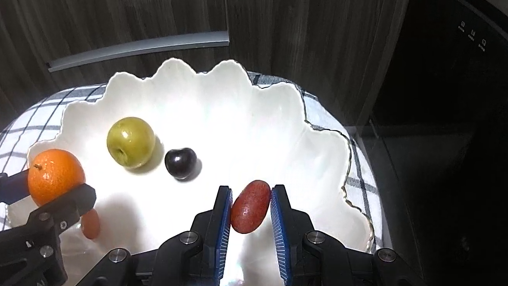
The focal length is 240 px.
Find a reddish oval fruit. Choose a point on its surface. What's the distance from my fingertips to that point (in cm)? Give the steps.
Where the fingertips would meet: pixel (252, 195), depth ≈ 12.9 cm
Reddish oval fruit: pixel (248, 210), depth ≈ 10.7 cm
Ahead = object depth − fingertip depth = 10.7 − 12.9 = -2.2 cm
Right of the fingertips ≈ -0.2 cm
Down from the fingertips ≈ 0.1 cm
Distance = √(ahead² + right² + down²) = √((-2.2)² + (-0.2)² + 0.1²) = 2.2 cm
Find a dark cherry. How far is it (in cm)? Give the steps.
Pixel: (180, 161)
Edges: (179, 149), (182, 179)
Apparent size = √((182 − 179)² + (179 − 149)²) = 30 px
Physical size ≈ 2.6 cm
Distance = focal length × physical size / apparent size = 240 × 2.6 / 30 = 20.8 cm
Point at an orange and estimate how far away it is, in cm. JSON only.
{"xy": [56, 171], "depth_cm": 10.8}
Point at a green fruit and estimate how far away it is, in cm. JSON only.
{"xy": [131, 138], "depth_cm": 18.9}
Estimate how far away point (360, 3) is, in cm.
43.7
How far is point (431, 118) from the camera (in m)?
0.38
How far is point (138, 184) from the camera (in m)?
0.21
